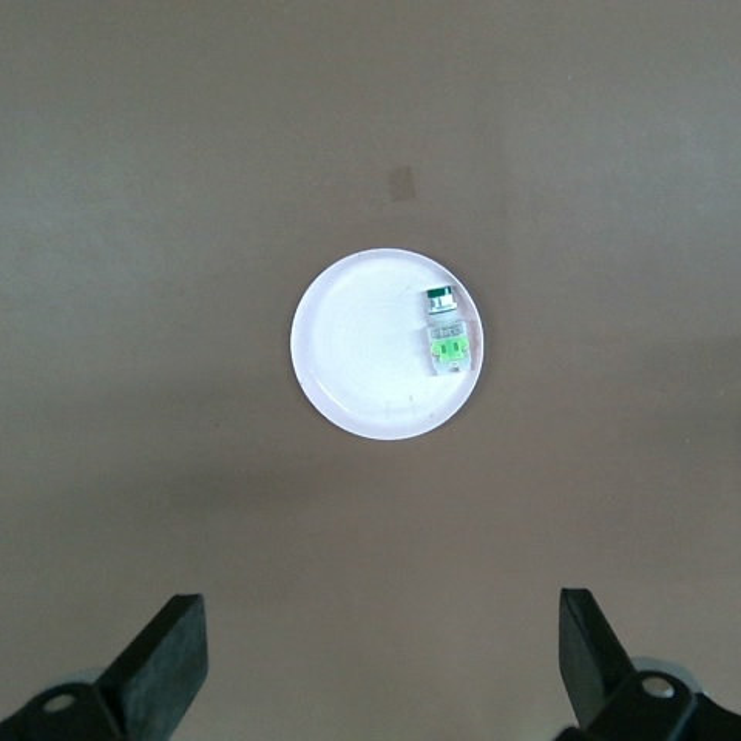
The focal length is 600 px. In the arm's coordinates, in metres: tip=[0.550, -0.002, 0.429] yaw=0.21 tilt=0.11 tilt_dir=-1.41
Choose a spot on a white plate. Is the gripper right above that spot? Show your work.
White plate: at (360, 351)
Going straight down, the gripper lands at: (416, 355)
Offset right in the image ~ -0.055 m
Offset up in the image ~ 0.006 m
Image right, in the arm's axes = (cos(yaw), sin(yaw)) = (cos(0.21), sin(0.21)) = (0.978, 0.208)
Image up, in the arm's axes = (-sin(yaw), cos(yaw)) = (-0.208, 0.978)
Move = offset right * image right + offset up * image up = -0.055 * (0.978, 0.208) + 0.006 * (-0.208, 0.978) = (-0.055, -0.006) m
New position = tip + move = (0.550, -0.002) + (-0.055, -0.006) = (0.495, -0.008) m
Length of the move = sqrt((-0.055)**2 + (-0.006)**2) = 0.055 m
Lined up (within 0.02 m)? 0.055 >= 0.02, so no
